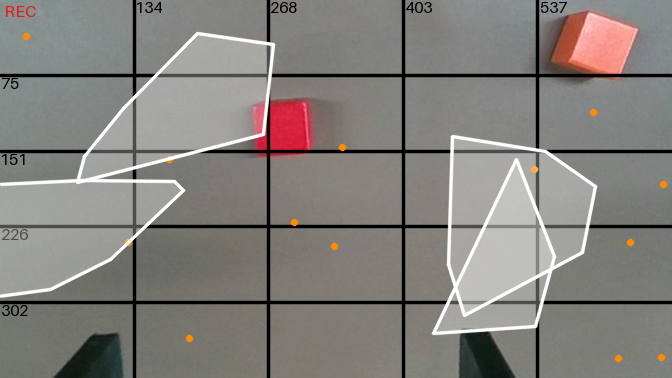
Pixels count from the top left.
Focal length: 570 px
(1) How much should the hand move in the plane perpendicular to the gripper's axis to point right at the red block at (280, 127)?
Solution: Move 1.4 inches to the left and 1.1 inches up.
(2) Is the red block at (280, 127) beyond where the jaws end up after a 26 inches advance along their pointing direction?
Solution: no
